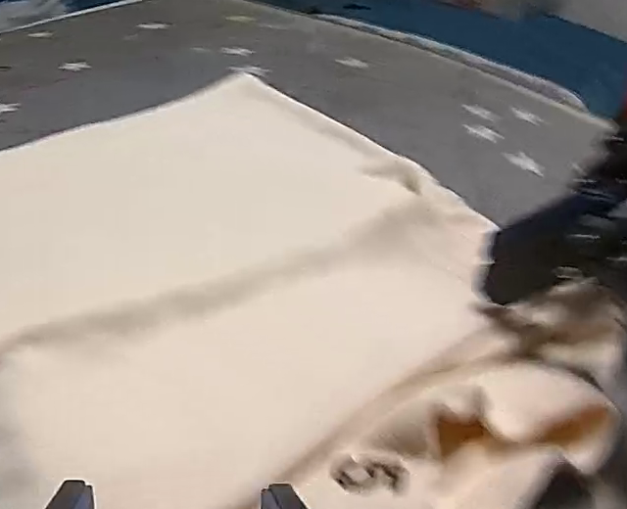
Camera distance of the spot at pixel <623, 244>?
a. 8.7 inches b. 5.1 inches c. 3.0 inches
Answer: a
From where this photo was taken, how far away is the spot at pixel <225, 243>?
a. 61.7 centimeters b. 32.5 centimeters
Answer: b
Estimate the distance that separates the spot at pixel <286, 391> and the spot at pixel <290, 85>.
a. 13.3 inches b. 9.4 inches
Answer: a
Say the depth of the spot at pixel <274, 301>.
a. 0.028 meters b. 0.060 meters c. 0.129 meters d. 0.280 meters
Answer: d
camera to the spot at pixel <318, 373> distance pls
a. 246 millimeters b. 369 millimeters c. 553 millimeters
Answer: a
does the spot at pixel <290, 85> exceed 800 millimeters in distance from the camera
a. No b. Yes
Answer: a
